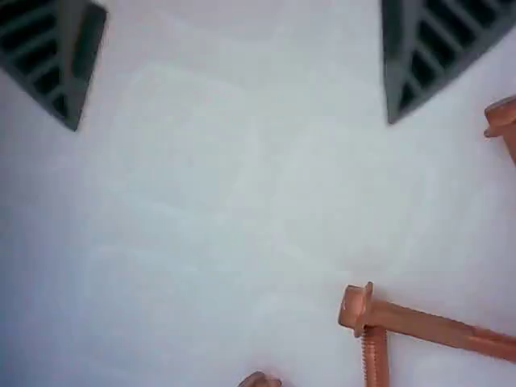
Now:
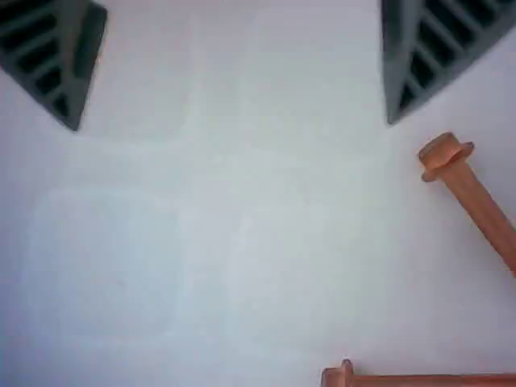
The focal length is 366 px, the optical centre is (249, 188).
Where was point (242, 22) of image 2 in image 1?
[256, 71]
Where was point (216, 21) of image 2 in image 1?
[233, 61]
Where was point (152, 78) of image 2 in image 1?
[160, 92]
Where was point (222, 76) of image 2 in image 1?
[225, 111]
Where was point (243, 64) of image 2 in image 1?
[247, 106]
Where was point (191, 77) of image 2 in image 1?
[196, 103]
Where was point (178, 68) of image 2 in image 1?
[187, 91]
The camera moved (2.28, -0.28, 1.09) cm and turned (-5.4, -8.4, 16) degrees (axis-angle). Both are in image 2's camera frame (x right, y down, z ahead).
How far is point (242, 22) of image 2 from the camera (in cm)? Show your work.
Same point in image 1: (256, 71)
Lens distortion: small
Without the rotation = (256, 71) rotated by (5.4, 8.4, -16) degrees = (272, 26)
Shift in x = 272 - 242 = 30 px
Pixels from centre = 272 - 249 = 23 px
Depth = (focal length · move right - pixels from centre · move ahead) / shift = (366 · 2.28 - 23 · 1.09) / 30 = (834.48 - 25.07) / 30 = 809.41 / 30 = 27.0 cm
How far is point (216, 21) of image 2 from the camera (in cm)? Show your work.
Same point in image 1: (233, 61)
Lens distortion: small
Without the rotation = (233, 61) rotated by (5.4, 8.4, -16) degrees = (246, 24)
Shift in x = 246 - 216 = 30 px
Pixels from centre = 246 - 249 = -3 px
Depth = (focal length · move right - pixels from centre · move ahead) / shift = (366 · 2.28 - (-3) · 1.09) / 30 = (834.48 - (-3.27)) / 30 = 837.75 / 30 = 27.9 cm
